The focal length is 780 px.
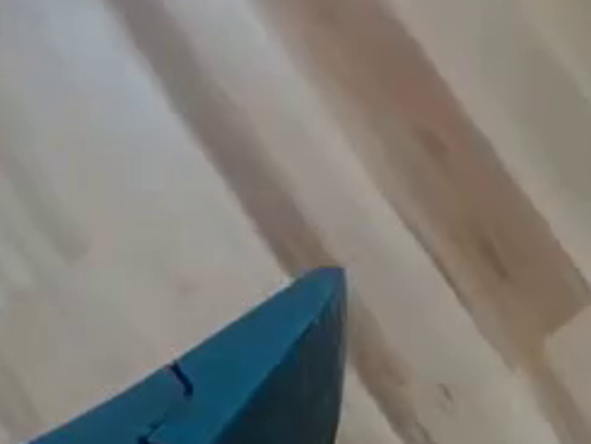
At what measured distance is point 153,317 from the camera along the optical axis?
278 mm

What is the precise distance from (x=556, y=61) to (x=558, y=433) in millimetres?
140

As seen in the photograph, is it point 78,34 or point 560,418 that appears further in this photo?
point 78,34

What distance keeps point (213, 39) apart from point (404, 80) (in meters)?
0.07

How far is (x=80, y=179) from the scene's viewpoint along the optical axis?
11.20 inches

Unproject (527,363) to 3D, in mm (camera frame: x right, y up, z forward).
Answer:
(84, -51, 275)

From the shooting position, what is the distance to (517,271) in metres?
0.28

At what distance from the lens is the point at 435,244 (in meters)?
0.28

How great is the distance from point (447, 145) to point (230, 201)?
0.266ft

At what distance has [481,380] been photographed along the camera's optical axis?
27.4cm

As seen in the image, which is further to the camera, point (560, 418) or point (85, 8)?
point (85, 8)

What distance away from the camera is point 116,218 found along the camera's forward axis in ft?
0.93

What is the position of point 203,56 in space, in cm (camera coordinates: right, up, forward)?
(-3.2, 6.0, 29.1)

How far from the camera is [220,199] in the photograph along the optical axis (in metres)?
0.28

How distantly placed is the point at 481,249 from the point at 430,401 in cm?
5.7

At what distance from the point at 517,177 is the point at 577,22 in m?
0.07

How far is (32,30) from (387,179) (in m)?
0.14

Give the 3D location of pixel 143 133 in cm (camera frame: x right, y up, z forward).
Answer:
(-5.1, 3.1, 28.7)

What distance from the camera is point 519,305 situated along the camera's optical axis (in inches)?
10.94

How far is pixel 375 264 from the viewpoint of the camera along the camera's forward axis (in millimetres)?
280
